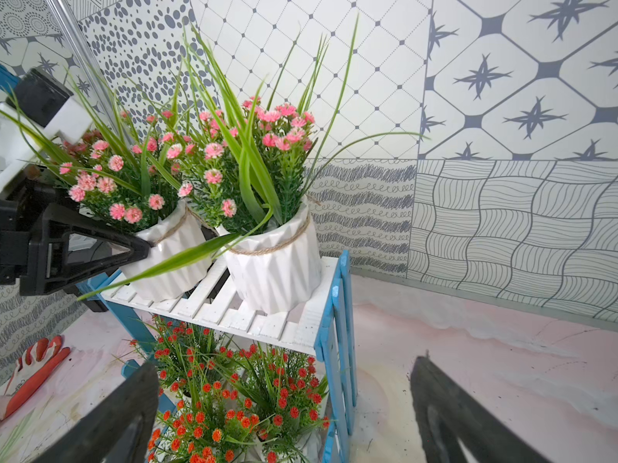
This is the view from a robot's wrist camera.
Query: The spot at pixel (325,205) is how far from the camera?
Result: 604 millimeters
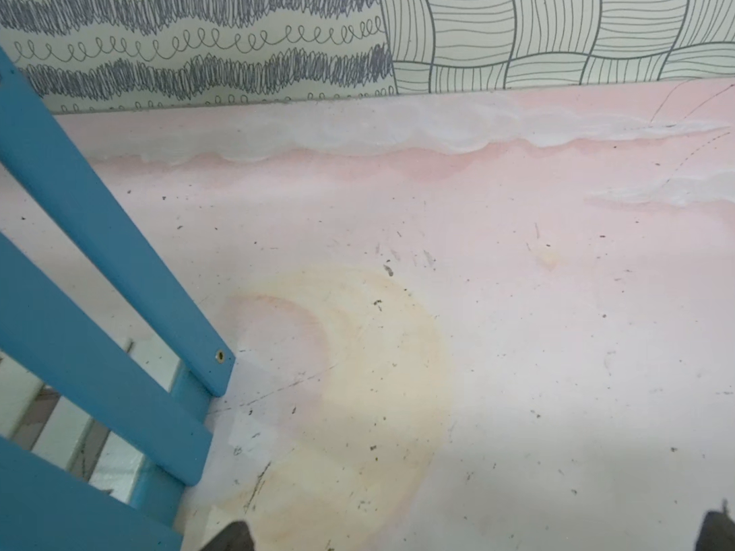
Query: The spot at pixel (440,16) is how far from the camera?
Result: 369 millimeters
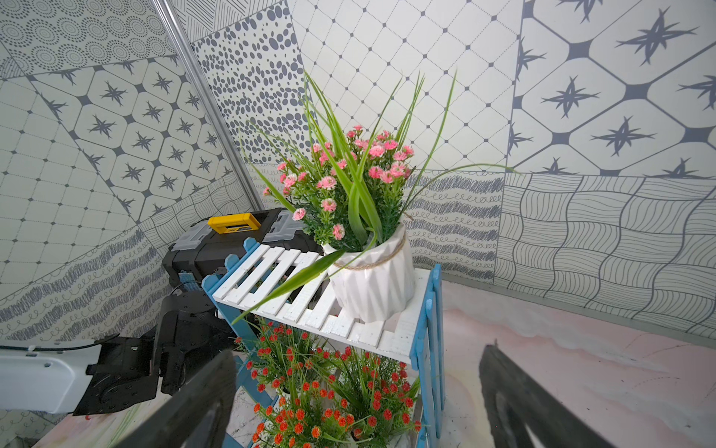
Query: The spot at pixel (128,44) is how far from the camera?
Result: 608 millimeters
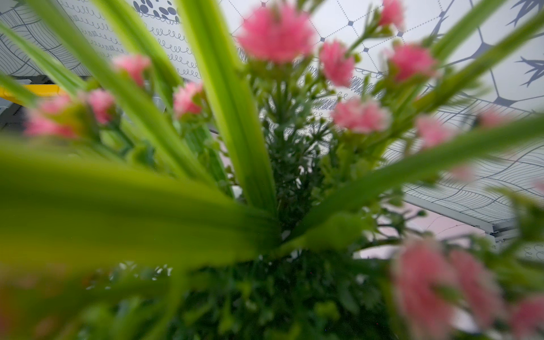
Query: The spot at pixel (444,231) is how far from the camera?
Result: 447 millimeters
